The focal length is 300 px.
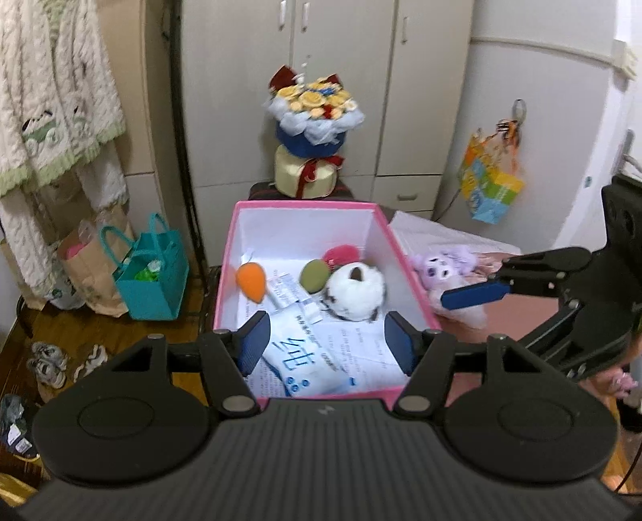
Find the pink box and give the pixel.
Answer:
(395, 257)

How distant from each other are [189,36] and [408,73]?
76.4cm

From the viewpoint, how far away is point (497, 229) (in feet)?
3.115

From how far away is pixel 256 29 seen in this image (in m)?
0.726

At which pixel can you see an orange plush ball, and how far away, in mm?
[251,281], 386 mm

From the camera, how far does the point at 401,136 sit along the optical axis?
1.087m

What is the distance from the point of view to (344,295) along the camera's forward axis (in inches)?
14.27

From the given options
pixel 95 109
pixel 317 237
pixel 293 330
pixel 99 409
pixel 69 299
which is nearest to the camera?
pixel 99 409

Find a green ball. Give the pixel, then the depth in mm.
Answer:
(315, 275), 413 mm

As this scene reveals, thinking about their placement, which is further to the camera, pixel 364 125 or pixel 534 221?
pixel 364 125

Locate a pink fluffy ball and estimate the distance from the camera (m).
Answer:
(341,255), 0.442 m

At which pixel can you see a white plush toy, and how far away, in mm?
(355, 293), 362 mm

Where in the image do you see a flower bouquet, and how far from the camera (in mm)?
[315, 116], 704 mm

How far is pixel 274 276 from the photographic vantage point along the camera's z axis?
17.59 inches

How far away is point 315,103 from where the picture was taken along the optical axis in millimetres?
703

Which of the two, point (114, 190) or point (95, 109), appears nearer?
point (95, 109)

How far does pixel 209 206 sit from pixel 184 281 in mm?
299

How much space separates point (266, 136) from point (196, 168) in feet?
0.886

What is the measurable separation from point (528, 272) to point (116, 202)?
49.14 inches

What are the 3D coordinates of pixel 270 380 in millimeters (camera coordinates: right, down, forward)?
(-60, 150, 307)

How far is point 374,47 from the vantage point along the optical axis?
0.847 metres

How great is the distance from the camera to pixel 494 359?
0.242 feet

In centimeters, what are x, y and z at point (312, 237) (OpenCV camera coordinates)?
(-1.8, -1.4, 45.6)
